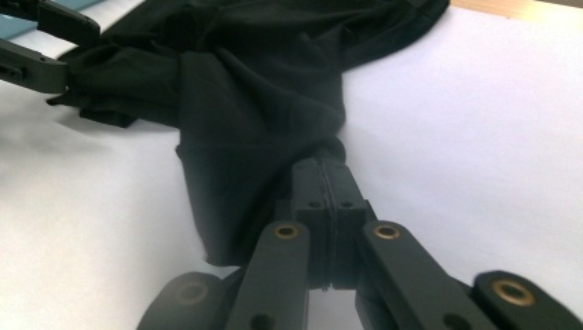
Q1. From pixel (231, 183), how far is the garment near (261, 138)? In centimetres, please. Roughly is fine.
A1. 4 centimetres

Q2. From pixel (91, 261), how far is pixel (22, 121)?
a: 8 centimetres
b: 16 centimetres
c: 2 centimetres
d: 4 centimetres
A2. b

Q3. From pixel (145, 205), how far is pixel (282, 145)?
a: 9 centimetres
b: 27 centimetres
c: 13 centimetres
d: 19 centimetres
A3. a

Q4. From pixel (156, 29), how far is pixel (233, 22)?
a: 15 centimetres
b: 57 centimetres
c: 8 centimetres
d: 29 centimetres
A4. c

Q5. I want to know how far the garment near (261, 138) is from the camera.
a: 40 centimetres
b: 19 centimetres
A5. b

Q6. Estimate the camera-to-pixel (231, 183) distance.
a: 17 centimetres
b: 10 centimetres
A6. a

